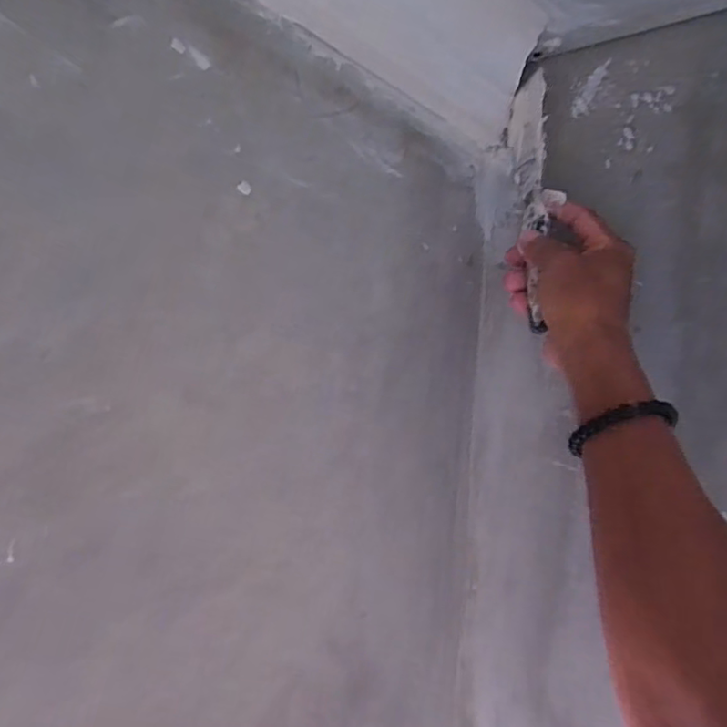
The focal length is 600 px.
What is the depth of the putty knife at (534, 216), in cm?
47.1
